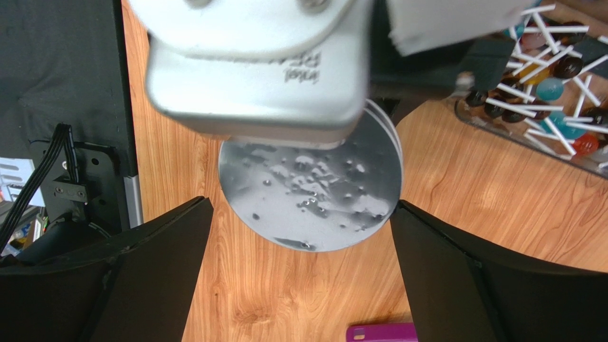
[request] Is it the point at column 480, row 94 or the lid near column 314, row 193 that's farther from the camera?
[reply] That's the point at column 480, row 94.
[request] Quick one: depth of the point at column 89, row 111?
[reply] It's roughly 24 cm from the lens.
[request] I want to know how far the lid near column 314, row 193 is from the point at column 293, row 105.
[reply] I get 9 cm.
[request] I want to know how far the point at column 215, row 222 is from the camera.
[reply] I'd estimate 28 cm.
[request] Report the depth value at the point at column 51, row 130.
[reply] Its depth is about 24 cm.
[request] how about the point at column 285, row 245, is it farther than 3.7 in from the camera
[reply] Yes
